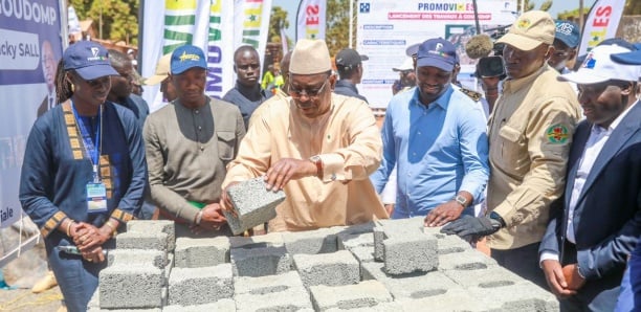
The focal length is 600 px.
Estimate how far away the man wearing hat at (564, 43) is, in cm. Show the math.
Endpoints: (569, 21), (561, 73)
Actual span ≈ 38.0 cm
Apparent span = √((569 - 561)² + (73 - 21)²) = 53 px
Depth = focal length × actual span / apparent span = 600 × 38.0 / 53 = 430.2 cm
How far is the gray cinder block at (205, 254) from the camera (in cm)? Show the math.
Endpoints: (174, 253), (229, 252)
Actual span ≈ 25.6 cm
Apparent span = √((229 - 174)² + (253 - 252)²) = 55 px
Depth = focal length × actual span / apparent span = 600 × 25.6 / 55 = 279.3 cm
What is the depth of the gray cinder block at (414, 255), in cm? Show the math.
Endpoints: (383, 255), (439, 255)
Actual span ≈ 23.0 cm
Apparent span = 439 - 383 = 56 px
Depth = focal length × actual span / apparent span = 600 × 23.0 / 56 = 246.4 cm
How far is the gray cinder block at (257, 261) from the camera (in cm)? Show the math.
Endpoints: (231, 263), (291, 260)
Actual span ≈ 26.5 cm
Apparent span = √((291 - 231)² + (263 - 260)²) = 60 px
Depth = focal length × actual span / apparent span = 600 × 26.5 / 60 = 265.0 cm
